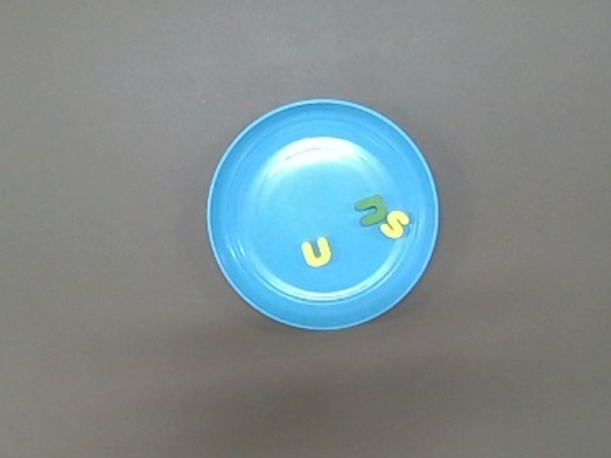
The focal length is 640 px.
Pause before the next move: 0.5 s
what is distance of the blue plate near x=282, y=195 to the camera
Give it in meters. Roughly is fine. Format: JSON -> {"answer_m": 0.57}
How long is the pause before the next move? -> The pause is 0.5 s.
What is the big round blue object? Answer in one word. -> Plate
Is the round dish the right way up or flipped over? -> It is the right way up, with its inside facing the camera.
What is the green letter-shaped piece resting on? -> On the blue plate
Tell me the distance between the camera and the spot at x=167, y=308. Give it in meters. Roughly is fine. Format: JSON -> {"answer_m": 0.58}
